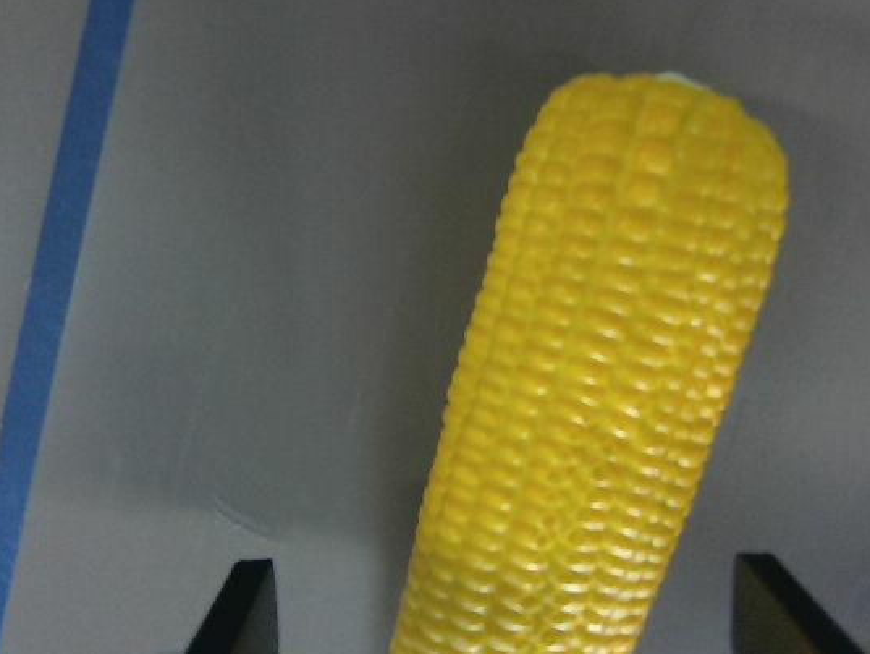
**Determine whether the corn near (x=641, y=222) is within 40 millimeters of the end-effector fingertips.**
Nope

